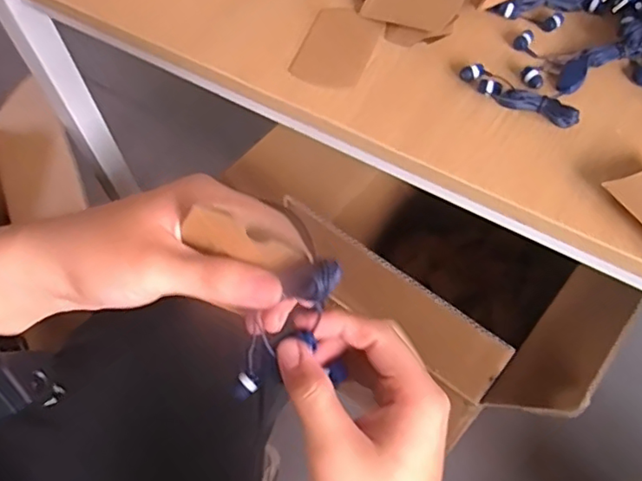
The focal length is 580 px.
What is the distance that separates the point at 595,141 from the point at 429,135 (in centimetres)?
11.9

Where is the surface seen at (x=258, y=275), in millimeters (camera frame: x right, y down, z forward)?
(-28, 16, 262)

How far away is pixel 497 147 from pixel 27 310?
1.059ft

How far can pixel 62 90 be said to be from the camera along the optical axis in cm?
72.4

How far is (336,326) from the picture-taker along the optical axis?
0.291 meters

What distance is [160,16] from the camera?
0.510 m

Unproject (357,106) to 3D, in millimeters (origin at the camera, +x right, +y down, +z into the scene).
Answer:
(29, -102, 447)

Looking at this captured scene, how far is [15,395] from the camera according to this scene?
0.982 feet

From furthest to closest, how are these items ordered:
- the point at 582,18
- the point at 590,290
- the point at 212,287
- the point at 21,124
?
the point at 21,124, the point at 590,290, the point at 582,18, the point at 212,287

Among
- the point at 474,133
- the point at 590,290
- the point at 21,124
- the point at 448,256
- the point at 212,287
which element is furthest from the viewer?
the point at 448,256

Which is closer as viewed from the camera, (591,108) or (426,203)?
(591,108)

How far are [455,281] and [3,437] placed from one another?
729 mm

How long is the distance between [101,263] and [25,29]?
50.1 centimetres

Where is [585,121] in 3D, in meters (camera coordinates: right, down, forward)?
(0.196, -0.088, 0.430)

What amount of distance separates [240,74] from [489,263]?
63.1 cm

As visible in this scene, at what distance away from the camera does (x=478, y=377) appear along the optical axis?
1.999 ft

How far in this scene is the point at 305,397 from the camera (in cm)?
26.8

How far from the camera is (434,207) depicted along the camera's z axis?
3.306 ft

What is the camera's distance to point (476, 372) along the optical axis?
0.604m

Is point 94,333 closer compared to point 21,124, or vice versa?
point 94,333

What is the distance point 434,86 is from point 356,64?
0.065 meters

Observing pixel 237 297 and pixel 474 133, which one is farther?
pixel 474 133

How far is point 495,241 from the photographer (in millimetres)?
962
